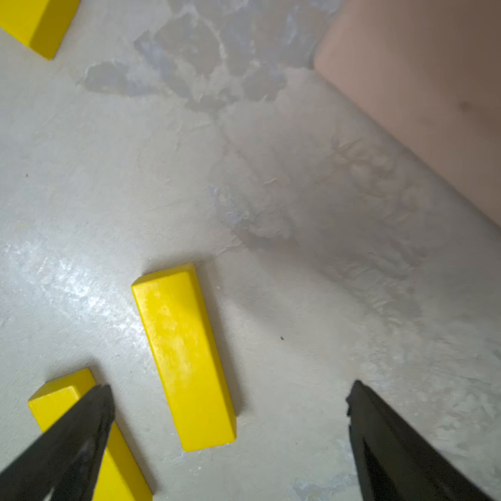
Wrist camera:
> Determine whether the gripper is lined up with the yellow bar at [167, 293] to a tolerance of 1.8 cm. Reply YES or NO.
NO
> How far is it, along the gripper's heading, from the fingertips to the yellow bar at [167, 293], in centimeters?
Around 4.9 cm to go.
